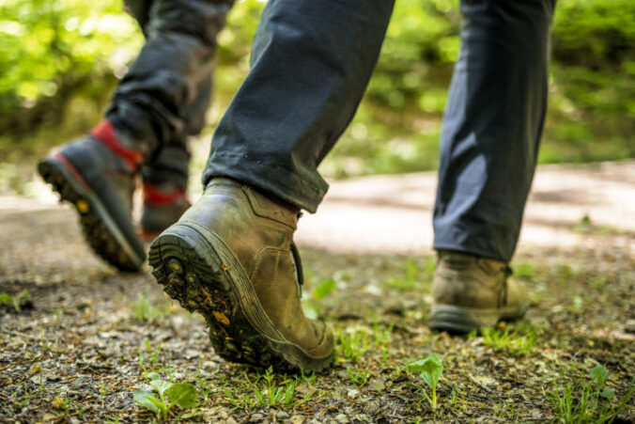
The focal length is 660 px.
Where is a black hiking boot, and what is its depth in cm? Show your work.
Pixel: (100, 192)
Endpoints: (79, 139), (130, 269)
Span in pixels = √((130 - 79)² + (269 - 139)²) = 140 px
Real span ≈ 25.6 cm
Distance from the camera = focal length · real span / span in pixels = 660 · 25.6 / 140 = 120.7 cm
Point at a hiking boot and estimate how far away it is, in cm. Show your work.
Pixel: (243, 277)
Endpoints: (194, 204), (305, 371)
Span in pixels = √((305 - 194)² + (371 - 204)²) = 201 px
Real span ≈ 24.7 cm
Distance from the camera = focal length · real span / span in pixels = 660 · 24.7 / 201 = 81.1 cm
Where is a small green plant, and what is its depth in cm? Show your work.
Pixel: (165, 395)
Endpoints: (132, 395), (197, 396)
Span in pixels = √((197 - 132)² + (396 - 395)²) = 65 px
Real span ≈ 7.7 cm
Distance from the camera = focal length · real span / span in pixels = 660 · 7.7 / 65 = 78.2 cm
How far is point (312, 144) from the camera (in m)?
0.835
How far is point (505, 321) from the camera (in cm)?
113.8
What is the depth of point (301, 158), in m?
0.825
